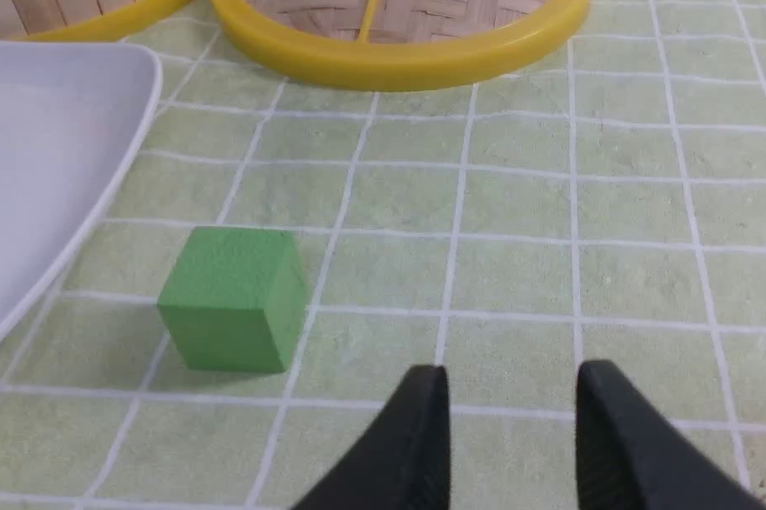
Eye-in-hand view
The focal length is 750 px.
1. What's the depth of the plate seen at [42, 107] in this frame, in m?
~0.358m
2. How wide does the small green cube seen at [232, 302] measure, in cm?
~5.1cm
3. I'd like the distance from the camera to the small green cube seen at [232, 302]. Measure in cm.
~23.6cm
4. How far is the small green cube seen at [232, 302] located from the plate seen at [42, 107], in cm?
~19.5cm
